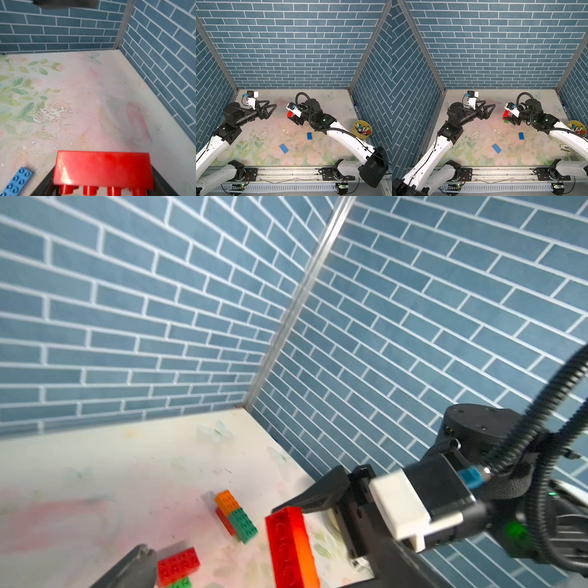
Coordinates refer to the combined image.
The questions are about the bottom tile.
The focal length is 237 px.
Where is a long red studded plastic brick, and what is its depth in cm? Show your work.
Pixel: (297, 551)
Edges: (271, 556), (311, 550)
Apparent span = sqrt((311 - 271)^2 + (556 - 550)^2) = 40 px
True span: about 3.2 cm
Distance = focal length * true span / apparent span = 237 * 3.2 / 40 = 19.0 cm
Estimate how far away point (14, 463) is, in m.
0.404
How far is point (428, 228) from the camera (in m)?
0.586
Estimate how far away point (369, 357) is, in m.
0.700
